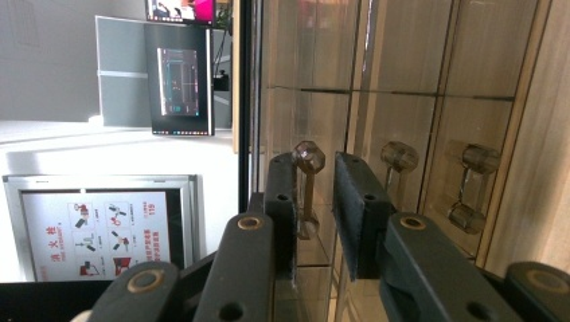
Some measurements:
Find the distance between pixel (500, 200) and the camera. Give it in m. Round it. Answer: Depth: 0.13 m.
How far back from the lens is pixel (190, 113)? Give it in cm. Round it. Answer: That's 172 cm.
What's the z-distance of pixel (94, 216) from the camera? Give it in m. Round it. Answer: It's about 1.40 m away.
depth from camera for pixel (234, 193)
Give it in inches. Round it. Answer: The depth is 55 in.
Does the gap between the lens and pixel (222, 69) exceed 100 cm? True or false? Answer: true
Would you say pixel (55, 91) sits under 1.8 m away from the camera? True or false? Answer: false
